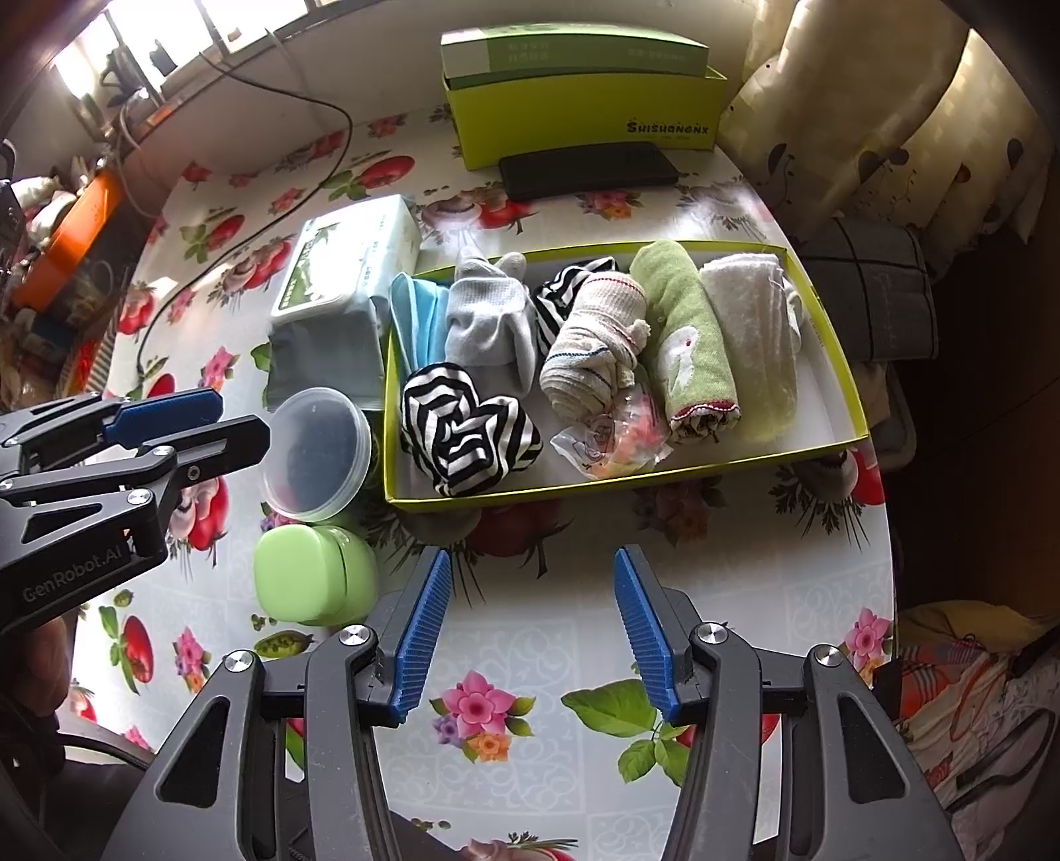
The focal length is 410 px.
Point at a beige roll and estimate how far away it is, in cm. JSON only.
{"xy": [590, 345], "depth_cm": 18.7}
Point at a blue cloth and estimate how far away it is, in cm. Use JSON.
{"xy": [418, 312], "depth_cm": 23.4}
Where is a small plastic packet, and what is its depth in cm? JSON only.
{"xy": [610, 444], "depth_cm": 19.8}
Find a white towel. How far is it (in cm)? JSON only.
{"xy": [756, 318], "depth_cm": 18.3}
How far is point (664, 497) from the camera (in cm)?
22.2
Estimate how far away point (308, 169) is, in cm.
39.5
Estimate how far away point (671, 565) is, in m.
0.21
